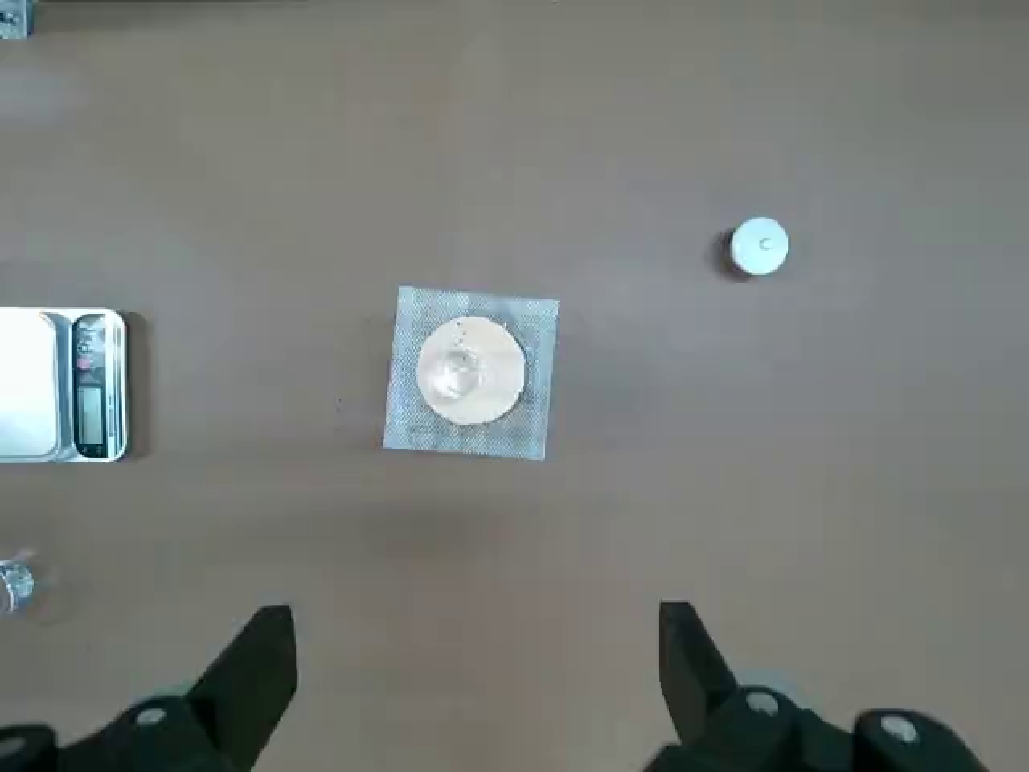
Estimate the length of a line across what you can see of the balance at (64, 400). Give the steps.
Actual size ≈ 14.6 cm
Edge pixels: (64, 309), (64, 462)
Size in the image = 462 − 309 = 153 px
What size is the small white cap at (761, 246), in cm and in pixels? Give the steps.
Actual size ≈ 5.2 cm
Edge pixels: (730, 246), (788, 246)
Size in the image = 788 − 730 = 58 px
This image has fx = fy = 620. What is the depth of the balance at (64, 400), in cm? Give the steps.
Depth = focal length × actual size ÷ size in the image = 620 × 14.6 ÷ 153 = 59.2 cm
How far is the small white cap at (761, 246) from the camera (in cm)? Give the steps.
Depth = focal length × actual size ÷ size in the image = 620 × 5.2 ÷ 58 = 55.6 cm
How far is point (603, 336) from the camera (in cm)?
59.7
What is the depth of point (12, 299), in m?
0.615
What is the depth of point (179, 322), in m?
0.610
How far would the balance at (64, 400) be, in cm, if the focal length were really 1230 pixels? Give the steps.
Depth = focal length × actual size ÷ size in the image = 1230 × 14.6 ÷ 153 = 117.4 cm
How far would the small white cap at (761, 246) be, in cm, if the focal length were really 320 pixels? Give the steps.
Depth = focal length × actual size ÷ size in the image = 320 × 5.2 ÷ 58 = 28.7 cm
